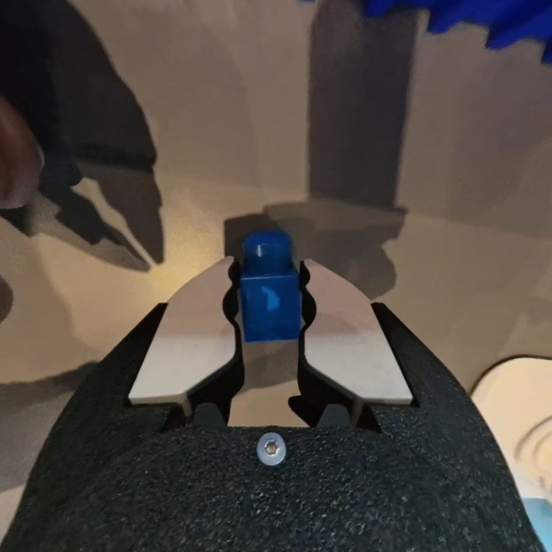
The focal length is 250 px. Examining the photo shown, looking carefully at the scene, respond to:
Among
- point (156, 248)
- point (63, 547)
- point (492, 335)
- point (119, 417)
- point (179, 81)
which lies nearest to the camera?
point (63, 547)

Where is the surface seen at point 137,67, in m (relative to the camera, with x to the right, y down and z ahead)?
(-0.066, -0.098, 0.116)

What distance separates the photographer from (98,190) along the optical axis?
0.433 ft

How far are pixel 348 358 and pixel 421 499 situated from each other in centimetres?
3.3

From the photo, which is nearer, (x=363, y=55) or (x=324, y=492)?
(x=324, y=492)

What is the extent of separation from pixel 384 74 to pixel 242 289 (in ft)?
0.423

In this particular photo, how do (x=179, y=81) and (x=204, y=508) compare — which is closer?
(x=204, y=508)

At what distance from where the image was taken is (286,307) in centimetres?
12.6

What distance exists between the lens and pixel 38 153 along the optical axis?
0.108 metres

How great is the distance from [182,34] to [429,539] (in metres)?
0.182

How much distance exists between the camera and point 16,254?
13.9cm

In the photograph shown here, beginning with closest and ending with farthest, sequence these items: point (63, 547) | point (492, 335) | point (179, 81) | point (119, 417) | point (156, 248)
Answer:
point (63, 547) < point (119, 417) < point (179, 81) < point (156, 248) < point (492, 335)

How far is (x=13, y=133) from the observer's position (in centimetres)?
9.6

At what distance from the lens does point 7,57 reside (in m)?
0.111

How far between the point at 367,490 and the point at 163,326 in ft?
0.227

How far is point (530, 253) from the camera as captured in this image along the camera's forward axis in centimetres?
16.8

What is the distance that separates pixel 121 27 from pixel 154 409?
158 millimetres

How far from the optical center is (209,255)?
0.150 meters

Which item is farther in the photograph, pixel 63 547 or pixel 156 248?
pixel 156 248

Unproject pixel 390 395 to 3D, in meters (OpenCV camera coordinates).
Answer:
(0.029, 0.030, 0.062)

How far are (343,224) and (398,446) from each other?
122 millimetres

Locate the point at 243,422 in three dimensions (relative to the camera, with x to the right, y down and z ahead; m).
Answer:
(-0.027, 0.120, 0.198)

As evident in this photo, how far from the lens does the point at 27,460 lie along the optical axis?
0.623ft
